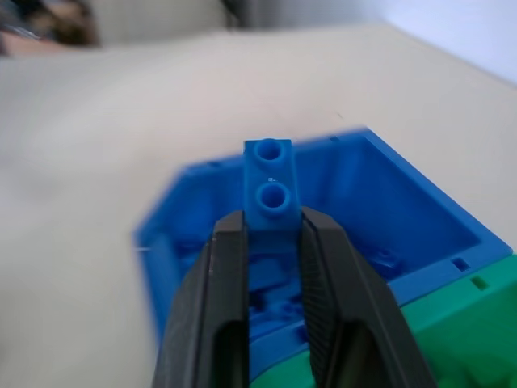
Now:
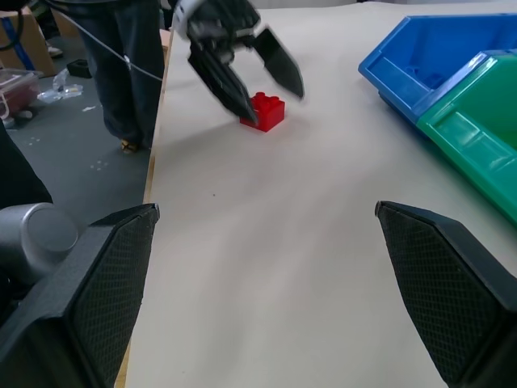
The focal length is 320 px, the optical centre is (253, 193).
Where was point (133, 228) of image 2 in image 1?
on the gripper
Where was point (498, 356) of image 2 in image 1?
on the gripper
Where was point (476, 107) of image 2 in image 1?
out of view
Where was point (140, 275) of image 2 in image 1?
on the gripper
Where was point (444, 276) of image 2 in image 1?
on the gripper
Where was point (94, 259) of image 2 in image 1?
on the gripper
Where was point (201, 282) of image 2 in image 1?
out of view
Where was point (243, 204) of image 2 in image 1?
out of view
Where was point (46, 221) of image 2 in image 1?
out of view
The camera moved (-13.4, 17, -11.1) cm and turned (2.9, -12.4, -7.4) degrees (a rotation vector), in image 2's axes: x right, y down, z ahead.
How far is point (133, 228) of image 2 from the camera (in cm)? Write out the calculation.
In image 1: it moves with the camera, so can't triangulate
Depth ≈ 8.1 cm
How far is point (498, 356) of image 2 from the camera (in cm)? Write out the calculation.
In image 1: it moves with the camera, so can't triangulate
Depth ≈ 5.7 cm
